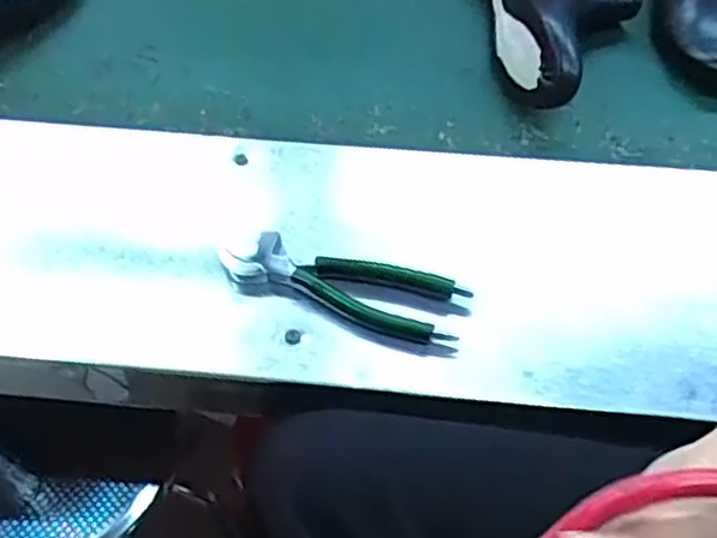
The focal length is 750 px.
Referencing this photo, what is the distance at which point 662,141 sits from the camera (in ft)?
2.264

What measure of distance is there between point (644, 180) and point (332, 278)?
283 millimetres

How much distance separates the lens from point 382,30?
82.6cm

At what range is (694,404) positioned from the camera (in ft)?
1.650

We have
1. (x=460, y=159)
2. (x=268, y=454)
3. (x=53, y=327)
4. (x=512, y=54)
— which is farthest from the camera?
(x=512, y=54)

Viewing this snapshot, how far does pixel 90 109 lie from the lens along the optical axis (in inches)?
27.93

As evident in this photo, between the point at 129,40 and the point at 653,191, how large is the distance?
532mm

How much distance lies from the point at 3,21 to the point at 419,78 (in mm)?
427

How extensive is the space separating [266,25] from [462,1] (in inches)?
8.93

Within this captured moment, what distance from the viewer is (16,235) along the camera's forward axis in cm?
59.9

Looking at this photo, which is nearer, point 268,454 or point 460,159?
point 268,454

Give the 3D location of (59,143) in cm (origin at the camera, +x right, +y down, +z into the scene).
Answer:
(-26.0, -10.9, 65.3)

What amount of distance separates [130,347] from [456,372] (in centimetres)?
23.2

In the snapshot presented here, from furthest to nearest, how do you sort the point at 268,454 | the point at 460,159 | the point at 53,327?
the point at 460,159 → the point at 53,327 → the point at 268,454

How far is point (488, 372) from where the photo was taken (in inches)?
20.39

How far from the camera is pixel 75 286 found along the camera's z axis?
56.6 centimetres

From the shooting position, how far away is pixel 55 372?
0.533 meters

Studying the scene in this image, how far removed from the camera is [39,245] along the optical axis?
1.938ft

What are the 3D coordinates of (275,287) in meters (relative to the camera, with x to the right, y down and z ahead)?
(-0.062, 0.014, 0.561)

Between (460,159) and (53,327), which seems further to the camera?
(460,159)

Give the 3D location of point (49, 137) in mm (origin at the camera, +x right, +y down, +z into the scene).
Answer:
(-269, -115, 655)

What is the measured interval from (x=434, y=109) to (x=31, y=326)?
1.324ft
